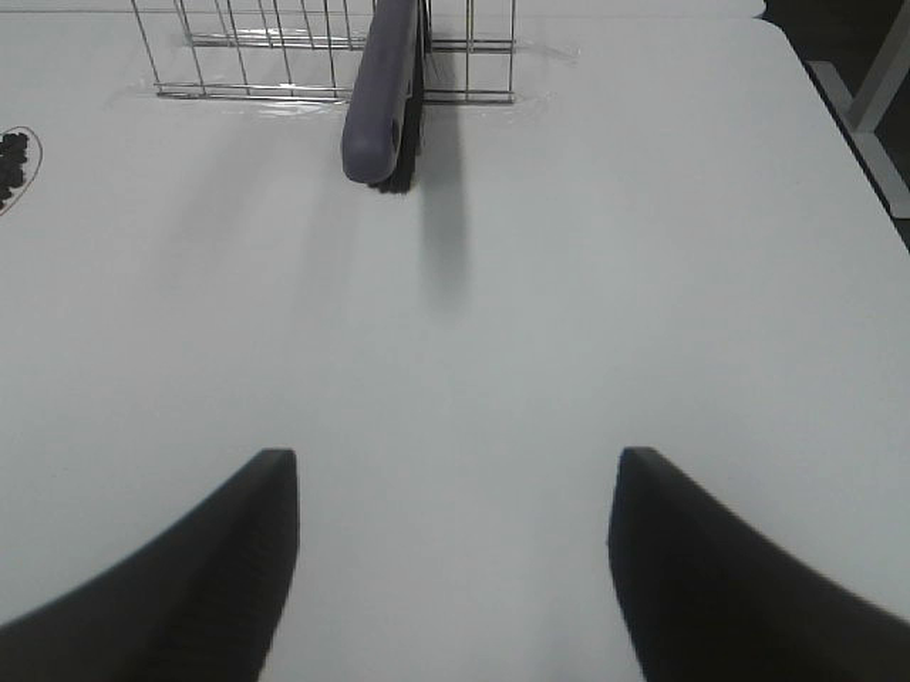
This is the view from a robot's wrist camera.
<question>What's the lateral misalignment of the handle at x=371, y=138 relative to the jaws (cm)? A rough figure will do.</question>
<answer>The side offset from the fingertips to the handle at x=371, y=138 works out to 4 centimetres left.</answer>
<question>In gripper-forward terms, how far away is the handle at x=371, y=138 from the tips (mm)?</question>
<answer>For the fingertips to be even with the handle at x=371, y=138, the arm must advance 257 millimetres.</answer>
